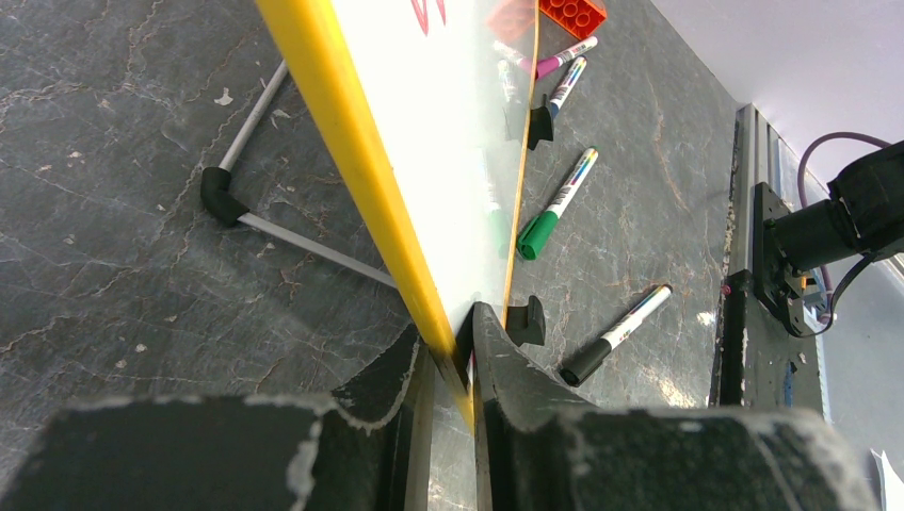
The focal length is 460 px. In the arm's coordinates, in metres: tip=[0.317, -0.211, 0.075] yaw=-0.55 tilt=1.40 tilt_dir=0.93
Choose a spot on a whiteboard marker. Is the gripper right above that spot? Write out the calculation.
Whiteboard marker: at (582, 366)
Where the gripper would land: (453, 314)
Error right in the image: about 0.119 m
Error up in the image: about 0.014 m (as if seen from straight overhead; perspective puts the point's pixel below the landing spot)
Image right, in the arm's axes = (cos(yaw), sin(yaw)) = (cos(-0.55), sin(-0.55)) = (0.853, -0.523)
Image up, in the arm's axes = (-sin(yaw), cos(yaw)) = (0.523, 0.853)
Move = error right * image right + error up * image up = 0.119 * (0.853, -0.523) + 0.014 * (0.523, 0.853) = (0.109, -0.050) m
New position = tip + move = (0.317, -0.211) + (0.109, -0.050) = (0.426, -0.261) m
Length of the move = sqrt(0.109^2 + (-0.050)^2) = 0.120 m
Lined up (within 0.02 m)? 0.120 >= 0.02, so no
